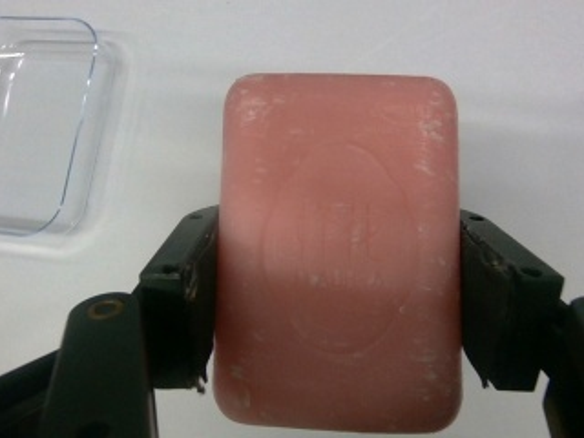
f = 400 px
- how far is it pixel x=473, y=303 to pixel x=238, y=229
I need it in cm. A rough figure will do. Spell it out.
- Five centimetres
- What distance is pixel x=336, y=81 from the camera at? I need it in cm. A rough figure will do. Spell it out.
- Eight centimetres
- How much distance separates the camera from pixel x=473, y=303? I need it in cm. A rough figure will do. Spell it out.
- Eight centimetres
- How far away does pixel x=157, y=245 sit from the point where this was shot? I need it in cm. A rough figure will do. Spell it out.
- Twenty-three centimetres
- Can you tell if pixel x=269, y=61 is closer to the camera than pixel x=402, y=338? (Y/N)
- N
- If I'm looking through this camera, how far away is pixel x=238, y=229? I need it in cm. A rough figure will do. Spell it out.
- Eight centimetres
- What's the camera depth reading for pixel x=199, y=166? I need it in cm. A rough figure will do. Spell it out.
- Twenty-four centimetres
